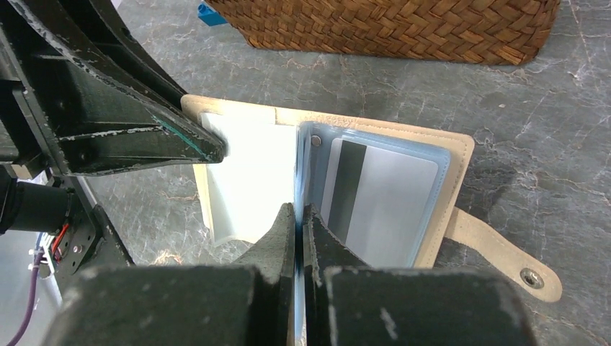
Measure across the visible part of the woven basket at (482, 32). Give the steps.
Real span ≈ 24.1 cm
Edge pixels: (241, 32), (549, 32)
Span in pixels = 549 - 241 = 308 px
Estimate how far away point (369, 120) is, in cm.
15.5
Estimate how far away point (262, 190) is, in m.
0.192
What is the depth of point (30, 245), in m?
0.493
